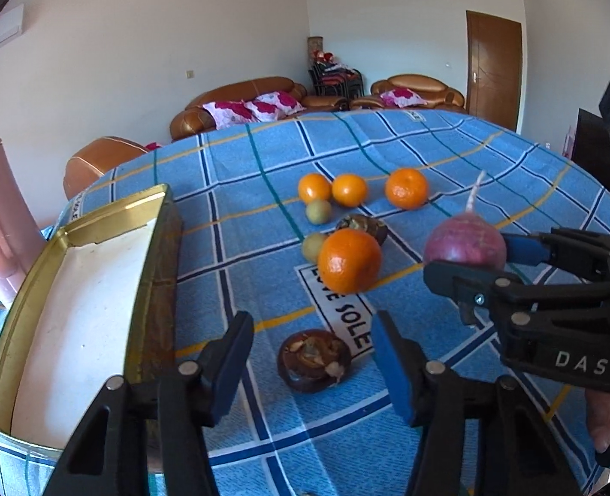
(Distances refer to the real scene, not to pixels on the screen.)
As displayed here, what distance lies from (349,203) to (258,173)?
0.151 meters

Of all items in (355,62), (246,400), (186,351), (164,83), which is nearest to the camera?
(246,400)

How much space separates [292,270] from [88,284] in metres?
0.234

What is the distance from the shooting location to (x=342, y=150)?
1.241 ft

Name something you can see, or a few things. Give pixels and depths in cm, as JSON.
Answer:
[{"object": "mangosteen", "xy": [313, 361], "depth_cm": 12.9}]

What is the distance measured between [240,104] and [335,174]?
2.402 meters

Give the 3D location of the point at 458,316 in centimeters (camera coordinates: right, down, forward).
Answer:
(10.8, 4.8, 15.9)

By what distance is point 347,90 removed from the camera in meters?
3.349

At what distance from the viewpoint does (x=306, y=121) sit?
1.262 feet

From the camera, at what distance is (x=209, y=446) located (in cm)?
10.8

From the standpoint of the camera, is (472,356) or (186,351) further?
(186,351)

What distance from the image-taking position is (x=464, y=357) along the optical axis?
0.133 m

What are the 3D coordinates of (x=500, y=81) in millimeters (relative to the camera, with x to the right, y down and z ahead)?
(2932, -2543, 2507)

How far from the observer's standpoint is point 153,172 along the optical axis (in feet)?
1.110

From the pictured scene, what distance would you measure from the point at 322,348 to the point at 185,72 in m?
3.050

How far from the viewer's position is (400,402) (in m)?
0.069

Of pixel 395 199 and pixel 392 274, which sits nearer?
pixel 392 274

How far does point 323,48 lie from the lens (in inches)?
138.06
